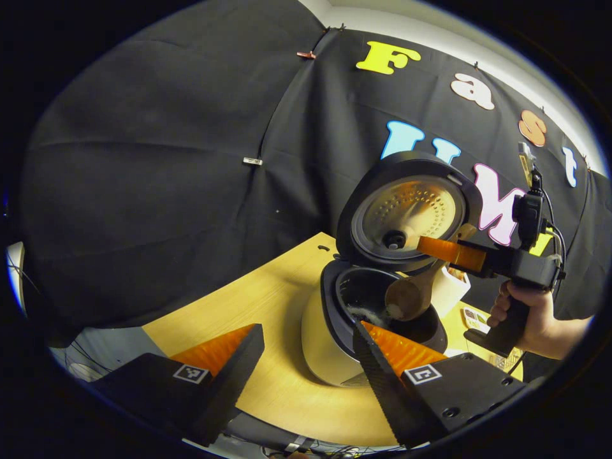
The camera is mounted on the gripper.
[request] the rice cooker at pixel (325, 338) vs the wooden table at pixel (277, 306), which is further away
[reply] the wooden table
[request] What distance is there between the rice cooker at pixel (325, 338) and the wooden table at pixel (277, 306)? Say it as you would aloud.
[reply] nineteen centimetres
[request] How far back from the lens is the spot at (360, 316)? Say it as you would aloud.
[reply] thirty-eight centimetres
[request] In terms of depth, which comes first from the camera: the spot at (291, 256) or the spot at (289, 223)?
[reply] the spot at (291, 256)
[request] How far is the spot at (355, 312) from the spot at (378, 89)? Say it as you would aloud.
[reply] one hundred one centimetres
[request] how far the spot at (360, 316) from the spot at (291, 256)
Say it as you would aloud.
[reply] thirty centimetres
[request] Please report the distance between the lens and the spot at (207, 345). Say it as you would aloud.
[reply] ten centimetres
[request] i need the depth for the spot at (378, 89)
Say it as you would aloud.
[reply] sixty-nine centimetres
